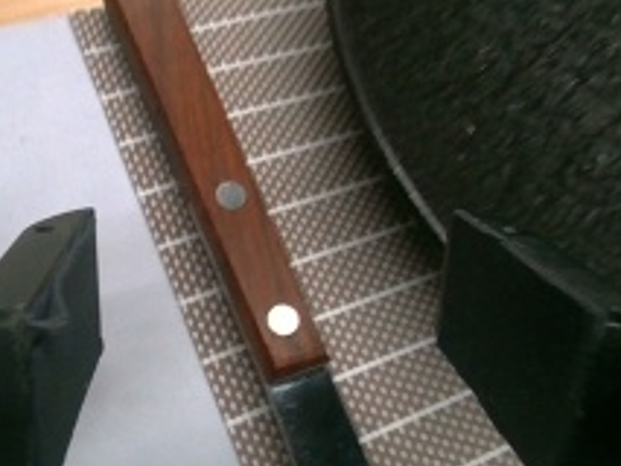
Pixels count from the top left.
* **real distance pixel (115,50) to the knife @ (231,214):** 54 mm
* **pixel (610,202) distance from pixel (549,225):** 22 mm
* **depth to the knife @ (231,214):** 126 mm
